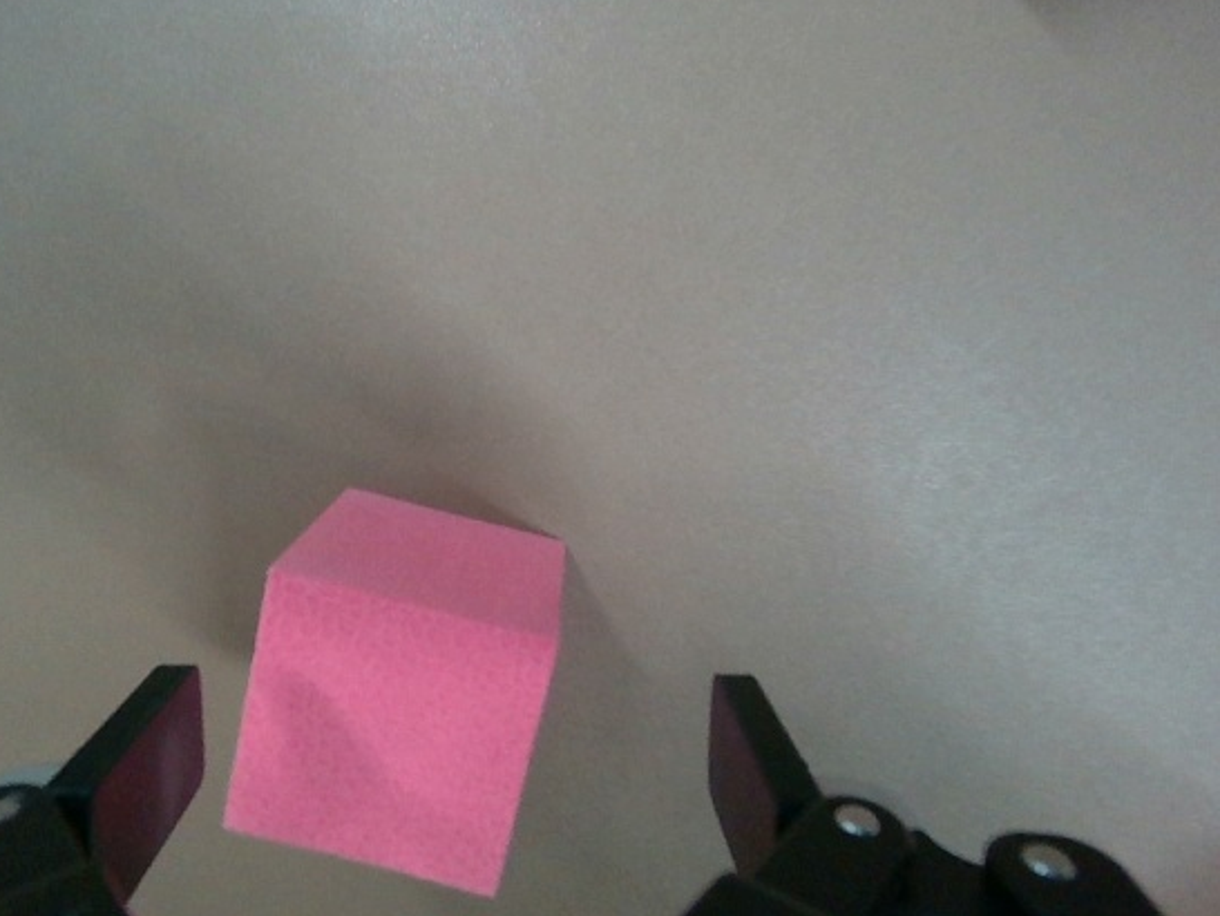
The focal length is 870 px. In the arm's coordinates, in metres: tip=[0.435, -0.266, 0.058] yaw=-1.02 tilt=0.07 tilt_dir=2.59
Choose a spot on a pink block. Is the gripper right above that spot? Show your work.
Pink block: at (407, 637)
Where the gripper would land: (462, 699)
Gap right in the image ≈ -0.010 m
Gap up in the image ≈ 0.012 m
Image right, in the arm's axes = (cos(yaw), sin(yaw)) = (cos(-1.02), sin(-1.02)) = (0.523, -0.852)
Image up, in the arm's axes = (-sin(yaw), cos(yaw)) = (0.852, 0.523)
Move = gap right * image right + gap up * image up = -0.010 * (0.523, -0.852) + 0.012 * (0.852, 0.523) = (0.005, 0.015) m
Target = tip + move = (0.435, -0.266) + (0.005, 0.015) = (0.440, -0.251) m
Length of the move = sqrt(0.005^2 + 0.015^2) = 0.016 m
Lined up (within 0.02 m)? 0.016 < 0.02, so yes
